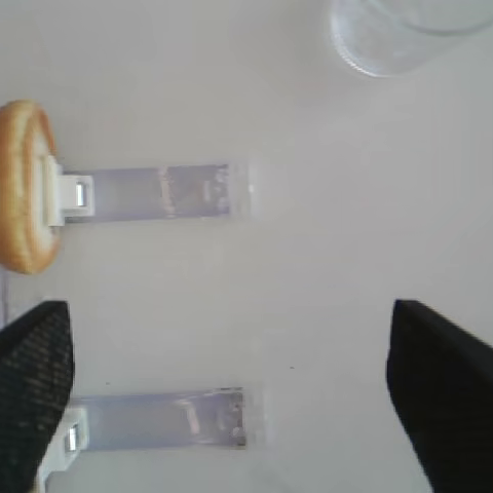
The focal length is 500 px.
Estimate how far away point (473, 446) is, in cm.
8.5
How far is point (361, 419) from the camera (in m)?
0.33
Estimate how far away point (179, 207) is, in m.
0.33
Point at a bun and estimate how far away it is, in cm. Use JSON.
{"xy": [15, 146], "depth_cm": 23.3}
